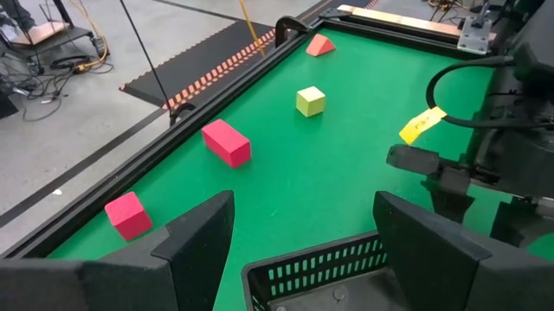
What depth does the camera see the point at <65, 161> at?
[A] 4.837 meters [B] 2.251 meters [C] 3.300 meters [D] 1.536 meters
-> D
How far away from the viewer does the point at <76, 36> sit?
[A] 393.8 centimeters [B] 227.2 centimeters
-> B
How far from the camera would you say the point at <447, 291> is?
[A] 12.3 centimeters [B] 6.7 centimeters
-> B
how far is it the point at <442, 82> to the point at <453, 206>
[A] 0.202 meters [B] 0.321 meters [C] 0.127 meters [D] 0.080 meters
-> B
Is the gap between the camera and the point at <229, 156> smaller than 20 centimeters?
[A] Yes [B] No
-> B
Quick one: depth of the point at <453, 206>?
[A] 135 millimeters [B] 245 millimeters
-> B
